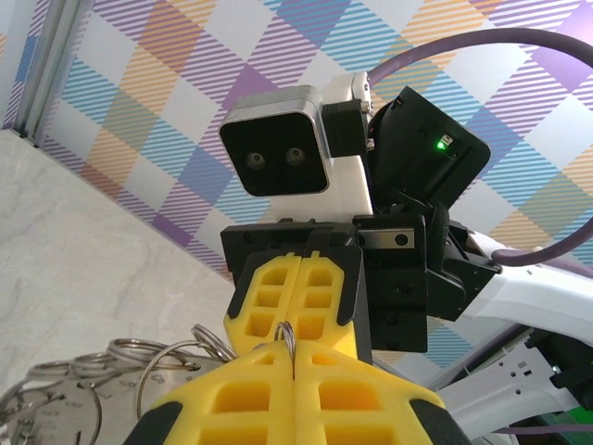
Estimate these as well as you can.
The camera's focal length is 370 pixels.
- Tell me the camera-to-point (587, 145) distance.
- 58.2 centimetres
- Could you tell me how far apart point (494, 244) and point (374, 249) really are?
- 18.9 centimetres
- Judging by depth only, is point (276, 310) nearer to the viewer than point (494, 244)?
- yes
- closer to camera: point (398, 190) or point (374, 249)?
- point (374, 249)
